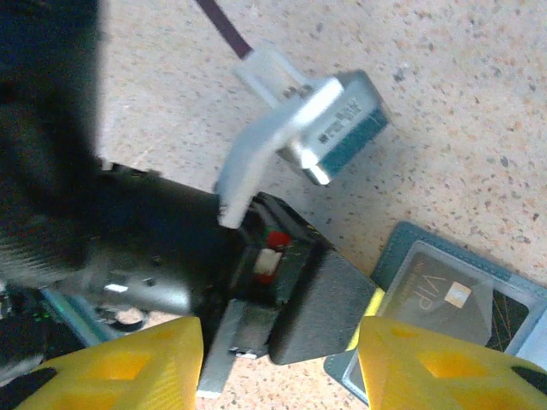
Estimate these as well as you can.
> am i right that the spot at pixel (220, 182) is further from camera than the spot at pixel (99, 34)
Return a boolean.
True
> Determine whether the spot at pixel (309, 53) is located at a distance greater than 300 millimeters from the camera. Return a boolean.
False
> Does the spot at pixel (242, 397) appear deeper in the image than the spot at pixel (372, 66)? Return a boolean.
True
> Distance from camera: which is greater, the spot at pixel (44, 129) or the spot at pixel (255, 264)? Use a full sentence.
Looking at the spot at pixel (44, 129) and the spot at pixel (255, 264), the one further back is the spot at pixel (255, 264).
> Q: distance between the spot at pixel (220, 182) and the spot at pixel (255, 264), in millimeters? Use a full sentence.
The segment joining the spot at pixel (220, 182) and the spot at pixel (255, 264) has a length of 48 millimeters.
